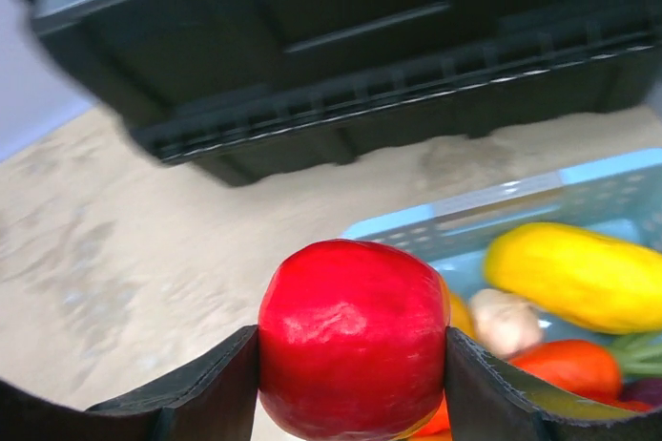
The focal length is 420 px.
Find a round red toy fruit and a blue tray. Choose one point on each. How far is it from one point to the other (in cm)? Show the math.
Round red toy fruit: pixel (353, 338), depth ≈ 11.5 cm
Blue tray: pixel (615, 176), depth ≈ 23.9 cm
Offset in the image plane ≈ 16.4 cm
Depth offset = 23.9 − 11.5 = 12.4 cm
Total distance = √(offset in the image plane² + depth offset²) = √(16.4² + 12.4²) = 20.6 cm
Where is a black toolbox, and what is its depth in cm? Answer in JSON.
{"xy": [377, 75], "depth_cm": 25.6}
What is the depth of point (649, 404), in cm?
23.0
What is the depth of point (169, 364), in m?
0.379
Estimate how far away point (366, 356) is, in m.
0.115
